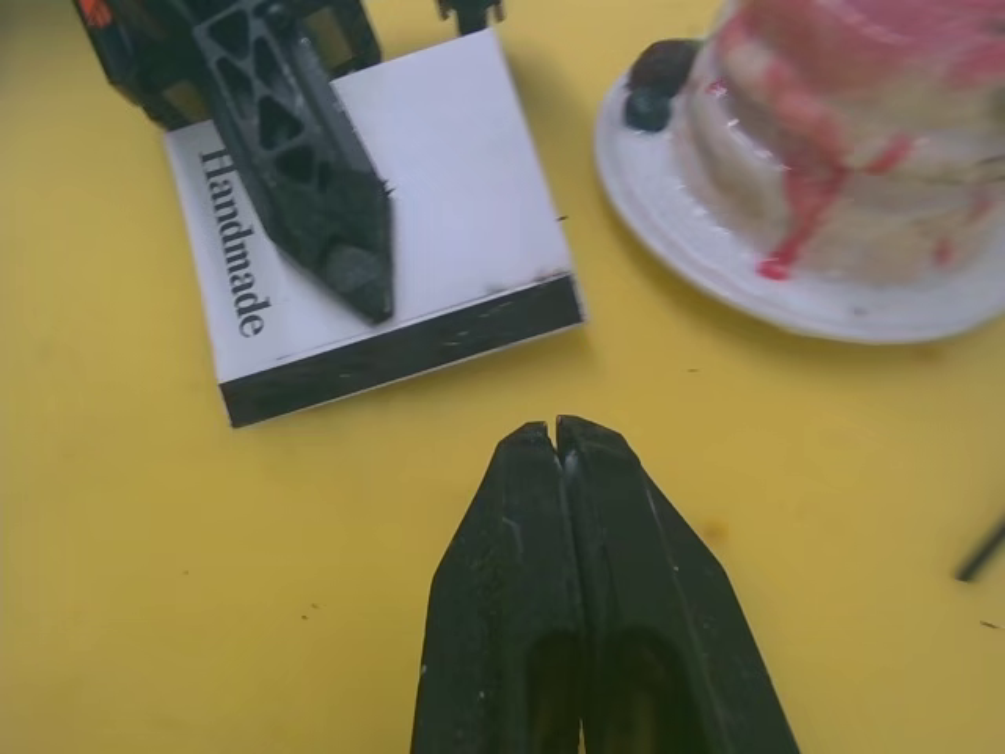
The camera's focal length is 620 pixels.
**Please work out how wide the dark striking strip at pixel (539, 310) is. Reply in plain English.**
roughly 1.0cm

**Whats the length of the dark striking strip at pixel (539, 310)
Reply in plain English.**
About 7.9cm.

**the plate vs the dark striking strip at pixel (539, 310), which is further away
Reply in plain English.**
The farther one is the plate.

